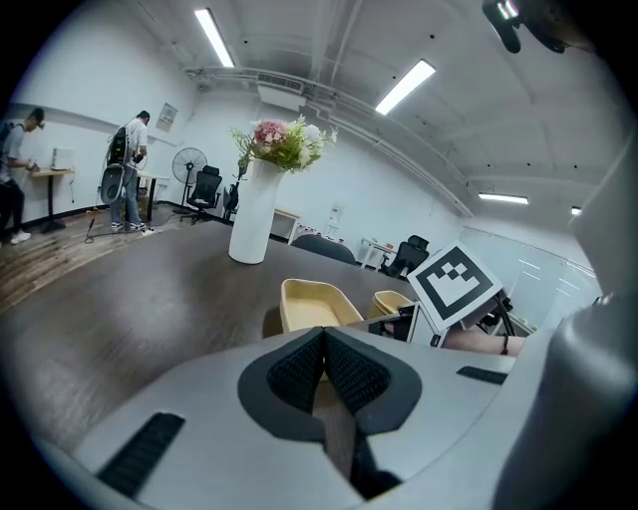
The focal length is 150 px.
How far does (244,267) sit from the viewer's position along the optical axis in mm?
317

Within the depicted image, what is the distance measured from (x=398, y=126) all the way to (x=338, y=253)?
11.931 ft

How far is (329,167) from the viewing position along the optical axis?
2.88 metres

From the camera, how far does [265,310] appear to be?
0.22m

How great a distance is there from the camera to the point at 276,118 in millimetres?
2416

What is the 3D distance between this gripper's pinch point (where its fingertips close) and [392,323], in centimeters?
8.6

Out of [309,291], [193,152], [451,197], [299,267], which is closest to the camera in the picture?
[309,291]

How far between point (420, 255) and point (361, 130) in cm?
241.4

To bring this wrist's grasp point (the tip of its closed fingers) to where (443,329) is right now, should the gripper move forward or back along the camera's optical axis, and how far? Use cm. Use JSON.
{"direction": "back", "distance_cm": 2.0}

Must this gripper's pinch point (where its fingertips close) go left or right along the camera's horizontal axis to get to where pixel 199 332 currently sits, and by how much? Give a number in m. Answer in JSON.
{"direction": "left", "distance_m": 0.151}

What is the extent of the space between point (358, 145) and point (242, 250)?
11.647 ft

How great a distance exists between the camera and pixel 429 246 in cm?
370.1

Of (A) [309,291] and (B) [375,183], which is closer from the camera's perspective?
(A) [309,291]

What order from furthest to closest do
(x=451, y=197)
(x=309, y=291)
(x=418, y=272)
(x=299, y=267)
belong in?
1. (x=451, y=197)
2. (x=299, y=267)
3. (x=309, y=291)
4. (x=418, y=272)

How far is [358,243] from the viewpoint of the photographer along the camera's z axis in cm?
339.1

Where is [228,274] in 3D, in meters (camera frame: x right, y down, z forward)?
(-0.179, 0.041, 0.269)

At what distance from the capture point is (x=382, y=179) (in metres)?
3.08

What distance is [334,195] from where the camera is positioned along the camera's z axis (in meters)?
3.05

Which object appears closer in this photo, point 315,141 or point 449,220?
point 315,141

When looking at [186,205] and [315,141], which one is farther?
[186,205]

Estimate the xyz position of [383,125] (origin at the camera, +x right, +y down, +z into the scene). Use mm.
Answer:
(1373, -2796, 2539)

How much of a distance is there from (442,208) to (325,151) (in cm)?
349.4

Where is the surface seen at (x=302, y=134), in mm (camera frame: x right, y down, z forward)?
(-37, -254, 272)

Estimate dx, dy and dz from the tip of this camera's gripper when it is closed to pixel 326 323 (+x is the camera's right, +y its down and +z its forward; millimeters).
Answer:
(3, 66, 133)

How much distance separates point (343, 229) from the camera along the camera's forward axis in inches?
128.67

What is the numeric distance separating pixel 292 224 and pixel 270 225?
2893mm

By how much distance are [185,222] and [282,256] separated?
2.81 metres
